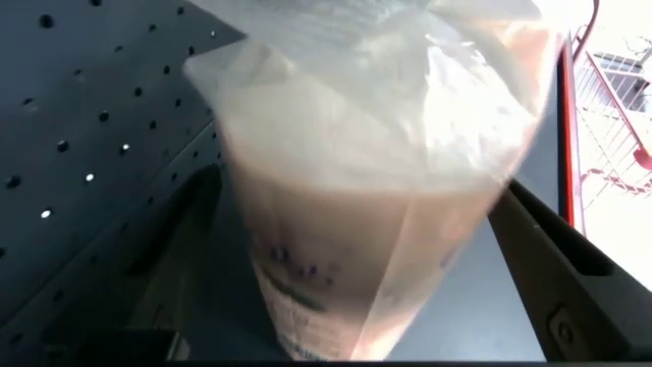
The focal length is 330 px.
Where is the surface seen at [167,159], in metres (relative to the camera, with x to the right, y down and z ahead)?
(-0.118, -0.019, 0.243)

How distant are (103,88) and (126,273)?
14.9 centimetres

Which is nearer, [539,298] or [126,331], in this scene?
[126,331]

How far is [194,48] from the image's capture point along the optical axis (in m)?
0.231

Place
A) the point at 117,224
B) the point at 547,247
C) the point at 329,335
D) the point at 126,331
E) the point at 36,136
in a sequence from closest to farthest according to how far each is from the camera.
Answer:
the point at 126,331 < the point at 547,247 < the point at 329,335 < the point at 36,136 < the point at 117,224

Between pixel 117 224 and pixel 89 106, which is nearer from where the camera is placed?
pixel 89 106

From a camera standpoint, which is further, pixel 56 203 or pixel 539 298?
pixel 56 203

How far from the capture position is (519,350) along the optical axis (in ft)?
0.709

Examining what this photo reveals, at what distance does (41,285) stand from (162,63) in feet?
0.488

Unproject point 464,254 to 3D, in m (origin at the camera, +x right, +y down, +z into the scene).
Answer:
(0.107, 0.054, 0.262)

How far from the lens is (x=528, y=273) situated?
9.2 cm

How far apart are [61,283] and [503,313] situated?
0.287m

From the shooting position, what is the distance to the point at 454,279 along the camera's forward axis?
248 mm

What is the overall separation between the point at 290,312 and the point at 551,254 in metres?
0.077

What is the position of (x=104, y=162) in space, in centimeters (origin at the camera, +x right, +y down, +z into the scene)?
(-13.4, -1.4, 19.6)

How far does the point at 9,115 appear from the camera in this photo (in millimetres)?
147

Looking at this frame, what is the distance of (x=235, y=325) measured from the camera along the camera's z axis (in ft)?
0.744

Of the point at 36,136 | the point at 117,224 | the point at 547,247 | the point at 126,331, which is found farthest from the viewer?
the point at 117,224

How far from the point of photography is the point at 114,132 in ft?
0.641

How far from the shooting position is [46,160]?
0.543 ft

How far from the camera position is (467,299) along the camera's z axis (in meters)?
0.239

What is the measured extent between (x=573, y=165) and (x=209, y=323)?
35.0 cm

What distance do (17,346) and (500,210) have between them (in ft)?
0.833
